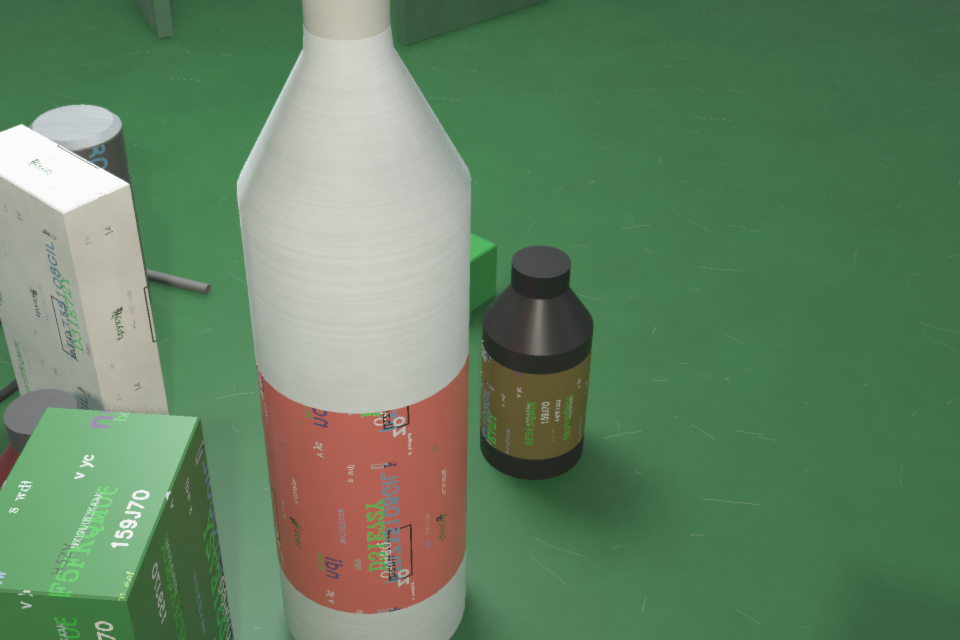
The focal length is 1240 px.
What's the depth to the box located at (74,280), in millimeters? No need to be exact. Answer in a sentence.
I'd estimate 595 millimeters.
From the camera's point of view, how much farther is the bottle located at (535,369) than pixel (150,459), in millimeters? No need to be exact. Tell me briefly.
180 millimeters more distance.
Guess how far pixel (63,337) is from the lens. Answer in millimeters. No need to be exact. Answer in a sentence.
It's 634 millimeters away.
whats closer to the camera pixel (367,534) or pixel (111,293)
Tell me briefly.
pixel (367,534)
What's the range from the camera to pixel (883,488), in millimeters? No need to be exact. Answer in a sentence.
That's 674 millimeters.
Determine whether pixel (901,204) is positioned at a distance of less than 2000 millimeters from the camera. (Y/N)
Y
